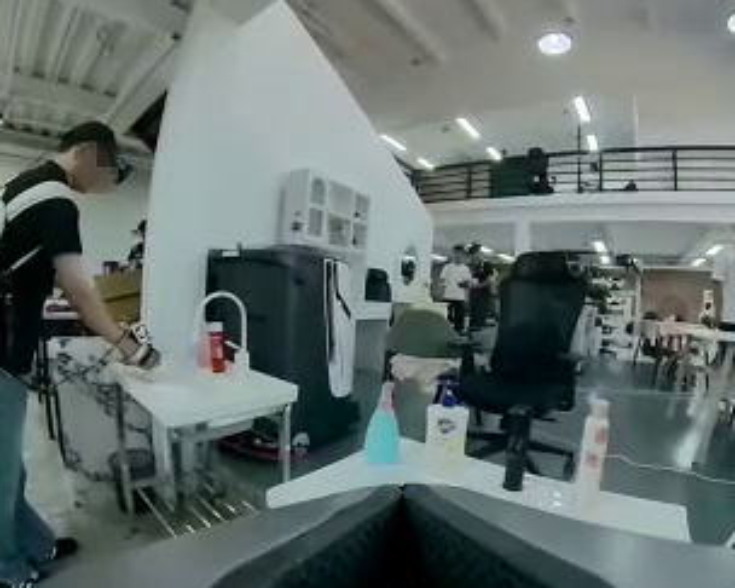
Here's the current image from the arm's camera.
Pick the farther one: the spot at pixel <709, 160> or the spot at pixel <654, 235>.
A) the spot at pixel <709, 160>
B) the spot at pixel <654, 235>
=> B) the spot at pixel <654, 235>
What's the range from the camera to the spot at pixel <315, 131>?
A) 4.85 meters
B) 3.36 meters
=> B) 3.36 meters
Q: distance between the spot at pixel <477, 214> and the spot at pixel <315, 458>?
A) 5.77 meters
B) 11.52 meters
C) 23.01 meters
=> A) 5.77 meters
